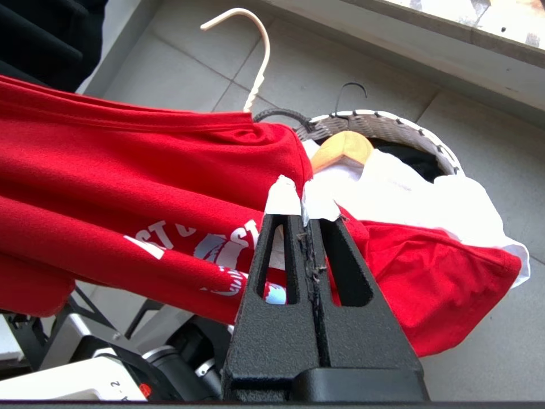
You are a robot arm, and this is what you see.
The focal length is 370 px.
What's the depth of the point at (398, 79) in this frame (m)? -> That's 0.966 meters.
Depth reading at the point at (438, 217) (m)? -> I'd estimate 0.498 meters.
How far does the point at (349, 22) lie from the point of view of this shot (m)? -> It's roughly 0.910 meters from the lens.
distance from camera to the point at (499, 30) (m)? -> That's 0.599 meters.
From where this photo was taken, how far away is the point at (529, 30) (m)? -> 0.578 meters.
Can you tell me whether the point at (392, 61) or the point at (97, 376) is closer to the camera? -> Looks like the point at (97, 376).
